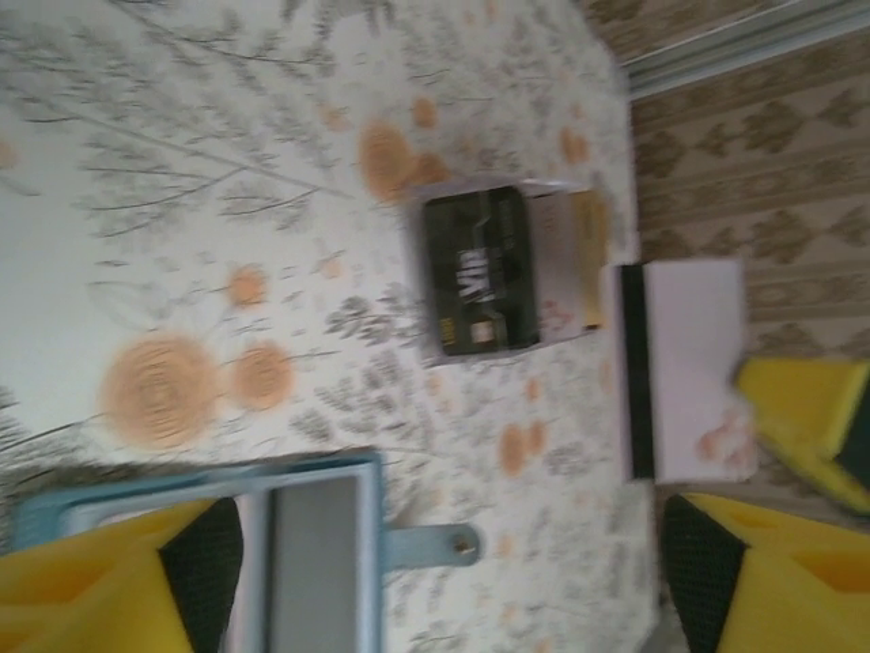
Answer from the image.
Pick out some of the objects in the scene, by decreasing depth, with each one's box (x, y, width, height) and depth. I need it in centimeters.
1. black card: [423, 186, 117, 169]; 30.1 cm
2. blue plastic badge holder: [12, 452, 469, 201]; 22.9 cm

